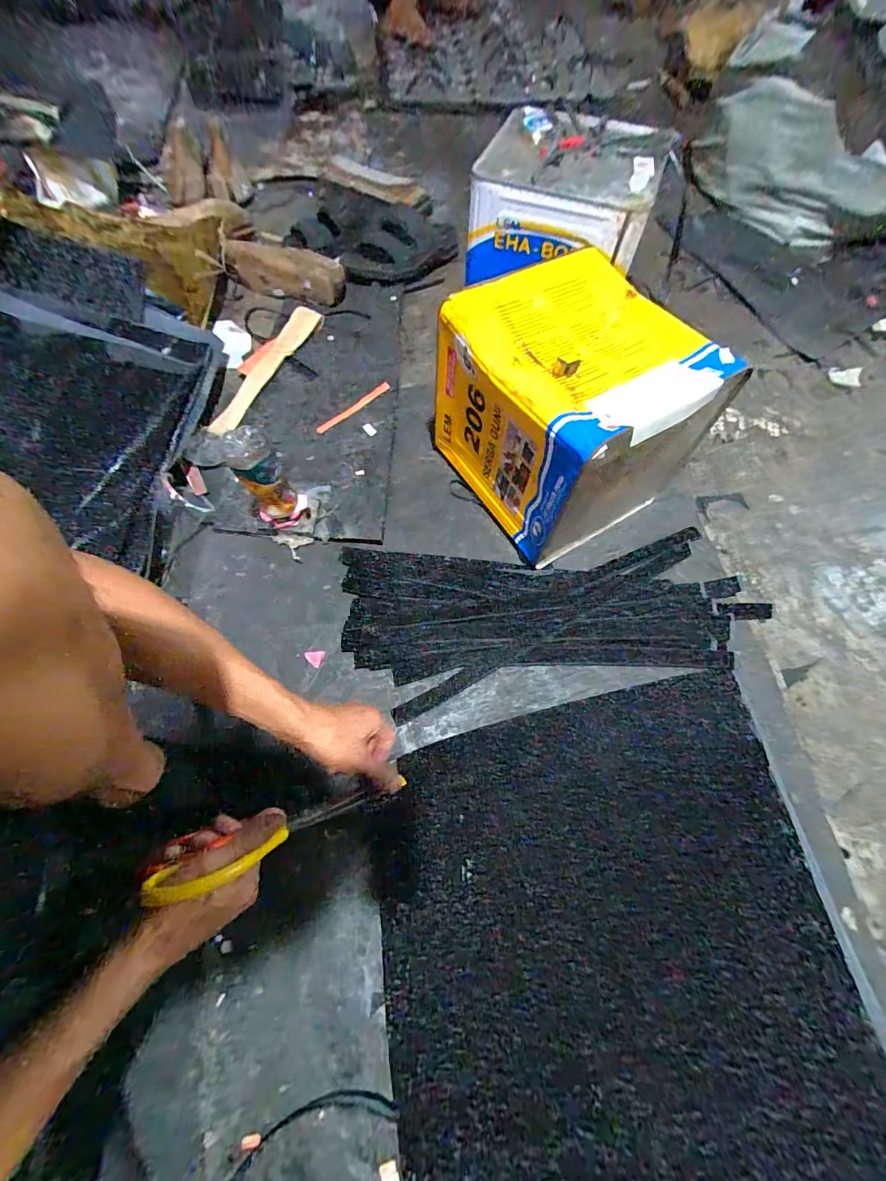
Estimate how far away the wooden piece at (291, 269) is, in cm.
77.2
